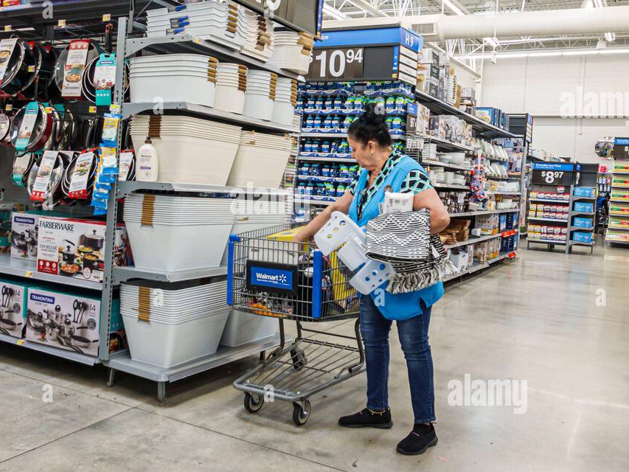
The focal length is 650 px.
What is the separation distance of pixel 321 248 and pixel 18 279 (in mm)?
2477

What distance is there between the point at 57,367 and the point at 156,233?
1.27 m

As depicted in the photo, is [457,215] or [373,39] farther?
[457,215]

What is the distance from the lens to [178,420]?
3.32 meters

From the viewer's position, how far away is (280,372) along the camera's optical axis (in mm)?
4080

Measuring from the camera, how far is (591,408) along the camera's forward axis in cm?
408

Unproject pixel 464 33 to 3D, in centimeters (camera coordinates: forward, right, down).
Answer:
(1484, 334, -454)

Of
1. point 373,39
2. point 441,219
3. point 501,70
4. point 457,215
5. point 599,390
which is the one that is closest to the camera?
point 441,219

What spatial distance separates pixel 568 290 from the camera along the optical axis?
886 centimetres

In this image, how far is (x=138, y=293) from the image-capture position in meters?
3.64

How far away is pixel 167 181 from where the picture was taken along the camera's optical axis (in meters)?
3.56

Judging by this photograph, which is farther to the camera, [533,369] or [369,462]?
[533,369]

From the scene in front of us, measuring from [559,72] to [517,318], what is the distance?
61.2 feet

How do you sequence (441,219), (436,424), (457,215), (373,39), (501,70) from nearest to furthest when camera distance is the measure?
(441,219)
(436,424)
(373,39)
(457,215)
(501,70)

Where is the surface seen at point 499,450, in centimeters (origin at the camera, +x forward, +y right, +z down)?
(329, 91, 107)

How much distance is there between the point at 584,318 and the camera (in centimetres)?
694

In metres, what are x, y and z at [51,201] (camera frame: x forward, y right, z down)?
(3.95, -1.64, -0.21)

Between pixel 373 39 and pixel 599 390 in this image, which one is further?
pixel 373 39

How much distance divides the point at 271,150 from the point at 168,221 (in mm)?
964

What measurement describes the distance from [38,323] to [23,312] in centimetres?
16

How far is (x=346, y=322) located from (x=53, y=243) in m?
2.94

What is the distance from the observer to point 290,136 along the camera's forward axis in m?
4.58

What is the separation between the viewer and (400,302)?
3084 millimetres
